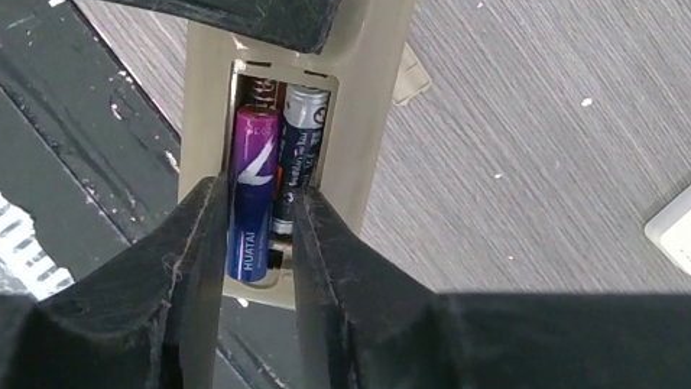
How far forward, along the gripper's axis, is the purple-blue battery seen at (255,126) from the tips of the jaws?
6 millimeters.
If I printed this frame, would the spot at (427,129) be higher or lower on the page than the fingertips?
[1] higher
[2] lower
1
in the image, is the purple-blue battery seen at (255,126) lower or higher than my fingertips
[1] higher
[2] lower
1
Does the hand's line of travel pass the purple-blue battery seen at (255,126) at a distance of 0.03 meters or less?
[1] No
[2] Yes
2
